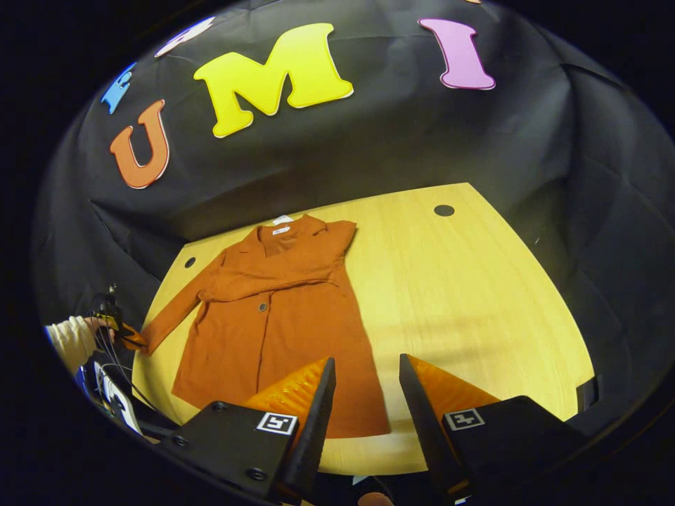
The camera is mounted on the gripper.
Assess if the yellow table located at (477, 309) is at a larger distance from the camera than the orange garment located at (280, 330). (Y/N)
N
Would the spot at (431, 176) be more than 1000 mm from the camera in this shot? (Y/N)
N
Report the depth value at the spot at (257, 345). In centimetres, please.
It's roughly 37.4 cm from the lens.
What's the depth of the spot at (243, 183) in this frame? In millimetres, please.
The camera is 583 mm from the spot at (243, 183).
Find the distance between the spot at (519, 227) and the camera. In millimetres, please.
618 mm from the camera.
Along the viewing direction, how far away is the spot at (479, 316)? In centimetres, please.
It's roughly 30.9 cm from the lens.
